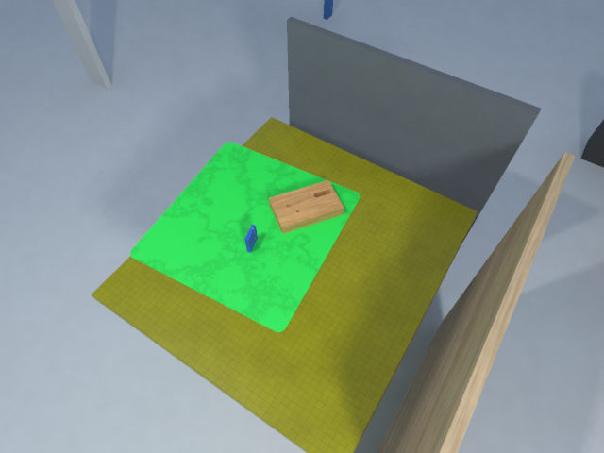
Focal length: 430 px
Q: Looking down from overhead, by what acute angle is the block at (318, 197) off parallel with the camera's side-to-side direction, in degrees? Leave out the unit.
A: 21
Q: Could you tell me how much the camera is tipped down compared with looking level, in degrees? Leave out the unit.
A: 56
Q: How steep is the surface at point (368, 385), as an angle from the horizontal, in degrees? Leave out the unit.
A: 0
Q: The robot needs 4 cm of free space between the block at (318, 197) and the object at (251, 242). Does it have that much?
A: yep
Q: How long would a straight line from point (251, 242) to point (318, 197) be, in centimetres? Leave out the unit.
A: 21
